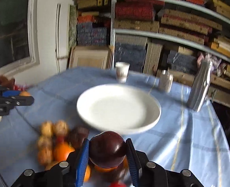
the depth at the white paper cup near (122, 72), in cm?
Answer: 61.6
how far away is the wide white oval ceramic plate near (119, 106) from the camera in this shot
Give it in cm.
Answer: 40.4
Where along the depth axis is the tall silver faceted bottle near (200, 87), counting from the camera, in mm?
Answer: 392
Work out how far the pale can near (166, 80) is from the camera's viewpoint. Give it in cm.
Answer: 52.9
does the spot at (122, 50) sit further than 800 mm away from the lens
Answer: yes
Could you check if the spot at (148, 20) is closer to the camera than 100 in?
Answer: yes
